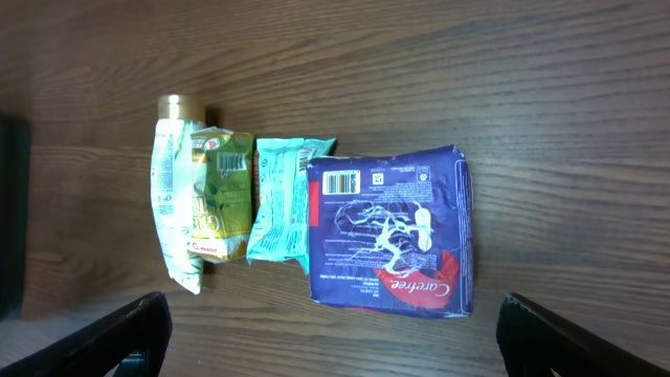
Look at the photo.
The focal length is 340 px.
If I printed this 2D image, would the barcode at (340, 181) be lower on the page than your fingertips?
No.
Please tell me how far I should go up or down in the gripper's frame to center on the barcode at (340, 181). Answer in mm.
Go 39 millimeters down.
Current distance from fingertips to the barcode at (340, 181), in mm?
roughly 185 millimeters
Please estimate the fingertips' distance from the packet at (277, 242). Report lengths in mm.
It measures 234 millimeters.
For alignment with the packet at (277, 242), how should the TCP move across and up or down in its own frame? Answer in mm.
The gripper should go 53 millimeters left and 111 millimeters down.
